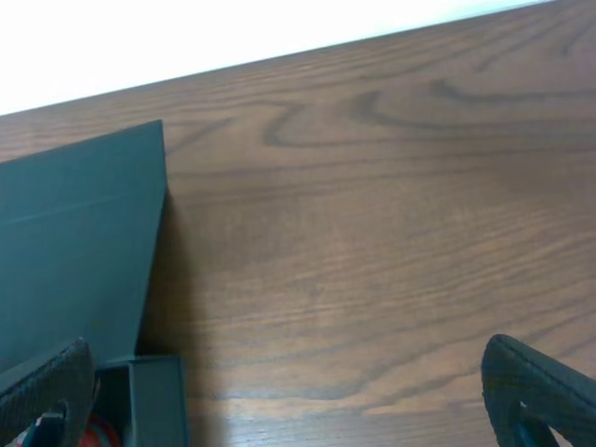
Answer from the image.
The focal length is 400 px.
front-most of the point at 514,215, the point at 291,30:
point at 514,215
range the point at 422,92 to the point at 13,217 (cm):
44.2
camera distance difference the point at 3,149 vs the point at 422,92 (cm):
6.1
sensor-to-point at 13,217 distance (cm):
41.8
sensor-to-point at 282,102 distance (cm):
40.8
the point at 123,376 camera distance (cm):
35.0
